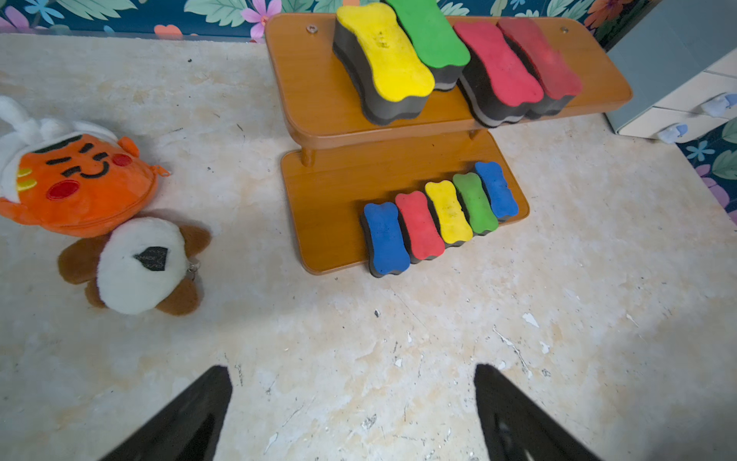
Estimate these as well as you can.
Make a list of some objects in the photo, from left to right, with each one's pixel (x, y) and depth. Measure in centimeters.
1. brown white plush toy: [143, 264], 20.1 cm
2. brown wooden shelf: [345, 162], 30.5 cm
3. blue eraser: [388, 254], 25.1 cm
4. yellow eraser: [399, 74], 14.1 cm
5. red eraser: [426, 242], 26.2 cm
6. green eraser: [436, 43], 15.9 cm
7. yellow eraser: [455, 229], 27.5 cm
8. green eraser: [482, 219], 28.7 cm
9. blue eraser: [504, 205], 30.2 cm
10. red eraser: [511, 83], 16.1 cm
11. red eraser: [558, 80], 17.1 cm

